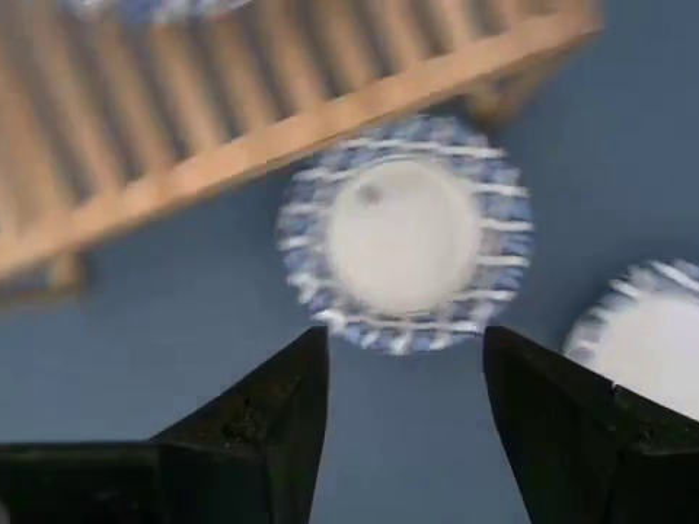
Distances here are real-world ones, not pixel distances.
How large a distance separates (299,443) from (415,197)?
0.327 metres

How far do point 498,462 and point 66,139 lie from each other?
392 millimetres

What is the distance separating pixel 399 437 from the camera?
1.313 feet

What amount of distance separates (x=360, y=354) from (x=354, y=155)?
0.165 metres

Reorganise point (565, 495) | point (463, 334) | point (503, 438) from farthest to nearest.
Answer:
point (463, 334) > point (503, 438) > point (565, 495)

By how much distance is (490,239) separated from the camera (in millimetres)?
366

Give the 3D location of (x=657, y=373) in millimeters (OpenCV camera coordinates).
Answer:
(263, 95, 391)

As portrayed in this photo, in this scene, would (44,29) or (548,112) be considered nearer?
(44,29)

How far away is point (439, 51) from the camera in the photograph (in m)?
0.231

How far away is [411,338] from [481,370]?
0.270 feet

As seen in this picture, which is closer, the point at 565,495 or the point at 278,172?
the point at 565,495

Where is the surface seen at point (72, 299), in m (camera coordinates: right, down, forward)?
(-0.235, 0.032, 0.403)

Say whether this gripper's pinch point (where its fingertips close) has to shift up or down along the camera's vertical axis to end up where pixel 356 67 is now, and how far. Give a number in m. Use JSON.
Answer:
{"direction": "up", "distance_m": 0.115}

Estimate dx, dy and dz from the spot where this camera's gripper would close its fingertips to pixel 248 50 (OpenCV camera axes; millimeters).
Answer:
(-63, -125, 125)

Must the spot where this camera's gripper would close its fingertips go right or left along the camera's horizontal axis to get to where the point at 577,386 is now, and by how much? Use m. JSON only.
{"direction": "right", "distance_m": 0.023}

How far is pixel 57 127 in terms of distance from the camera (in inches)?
9.38

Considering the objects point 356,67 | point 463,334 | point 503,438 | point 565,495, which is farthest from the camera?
point 463,334

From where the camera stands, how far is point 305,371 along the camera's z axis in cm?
8.0

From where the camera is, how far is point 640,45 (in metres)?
0.400

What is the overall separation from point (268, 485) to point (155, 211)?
0.665 ft

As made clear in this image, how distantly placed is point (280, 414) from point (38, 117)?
24.4 centimetres

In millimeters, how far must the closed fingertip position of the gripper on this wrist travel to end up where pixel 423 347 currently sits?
259

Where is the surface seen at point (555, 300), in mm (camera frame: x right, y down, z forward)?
(178, 33, 400)

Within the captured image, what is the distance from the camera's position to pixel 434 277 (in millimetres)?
387

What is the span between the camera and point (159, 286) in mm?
403

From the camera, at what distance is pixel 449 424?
1.312 feet

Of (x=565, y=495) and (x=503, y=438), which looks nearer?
(x=565, y=495)
